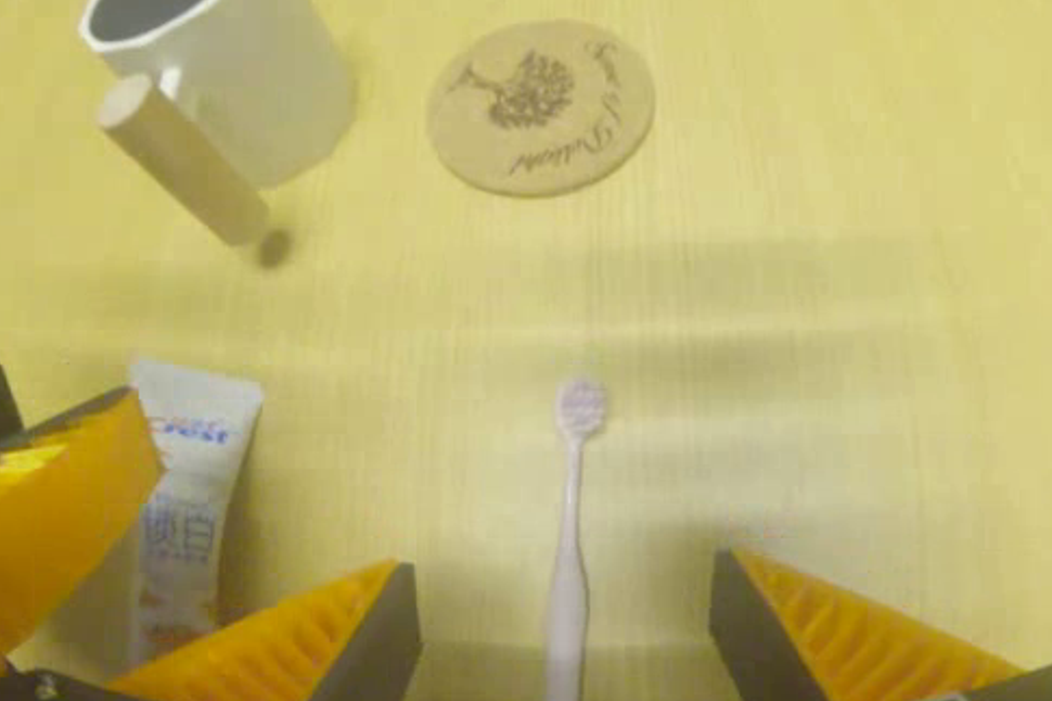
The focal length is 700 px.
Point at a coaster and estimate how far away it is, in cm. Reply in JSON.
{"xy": [541, 98], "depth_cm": 27.3}
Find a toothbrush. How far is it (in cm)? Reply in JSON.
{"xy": [580, 409], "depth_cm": 21.7}
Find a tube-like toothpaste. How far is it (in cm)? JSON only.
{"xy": [202, 409], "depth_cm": 22.4}
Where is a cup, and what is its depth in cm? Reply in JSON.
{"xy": [202, 22], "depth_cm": 18.9}
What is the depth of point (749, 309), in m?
0.226
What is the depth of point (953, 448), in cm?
19.3
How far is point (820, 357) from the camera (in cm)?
21.5
